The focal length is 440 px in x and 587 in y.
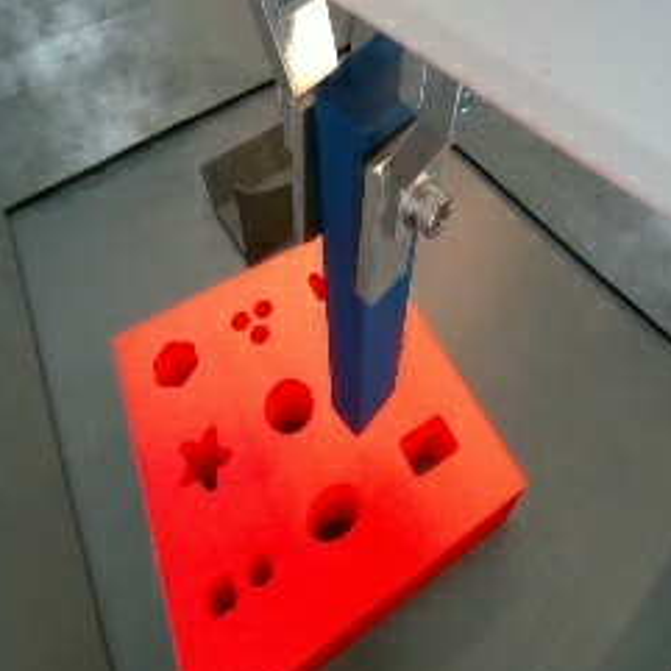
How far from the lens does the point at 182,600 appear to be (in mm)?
256

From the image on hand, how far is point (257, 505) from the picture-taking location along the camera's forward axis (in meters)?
0.284

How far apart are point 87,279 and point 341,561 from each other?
13.91 inches

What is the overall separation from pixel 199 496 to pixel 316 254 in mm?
187

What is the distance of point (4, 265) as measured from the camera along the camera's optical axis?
17.00 inches

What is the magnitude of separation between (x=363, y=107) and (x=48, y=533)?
1.052 ft

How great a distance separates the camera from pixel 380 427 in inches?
12.25

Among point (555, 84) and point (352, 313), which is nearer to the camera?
point (555, 84)

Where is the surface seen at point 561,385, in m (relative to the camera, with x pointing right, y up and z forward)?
(0.197, -0.033, 0.387)

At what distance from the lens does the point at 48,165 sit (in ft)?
1.665

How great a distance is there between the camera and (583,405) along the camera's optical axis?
1.237 feet

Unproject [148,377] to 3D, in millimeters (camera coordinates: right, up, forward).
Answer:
(-144, -24, 331)

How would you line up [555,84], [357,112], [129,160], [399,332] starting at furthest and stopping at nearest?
[129,160]
[399,332]
[357,112]
[555,84]

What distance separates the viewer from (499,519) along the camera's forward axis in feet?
1.013

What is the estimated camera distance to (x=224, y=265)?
0.458 m

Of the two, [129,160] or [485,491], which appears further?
[129,160]

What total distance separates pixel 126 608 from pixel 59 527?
0.224ft

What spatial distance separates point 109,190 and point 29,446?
27.4 centimetres

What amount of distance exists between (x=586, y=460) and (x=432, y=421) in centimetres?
13.8

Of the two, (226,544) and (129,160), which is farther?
(129,160)

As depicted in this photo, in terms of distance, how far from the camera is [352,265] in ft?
0.486

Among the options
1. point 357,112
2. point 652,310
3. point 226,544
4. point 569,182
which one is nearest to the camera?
point 357,112

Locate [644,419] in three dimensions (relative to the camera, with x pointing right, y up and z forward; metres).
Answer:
(0.259, -0.052, 0.370)
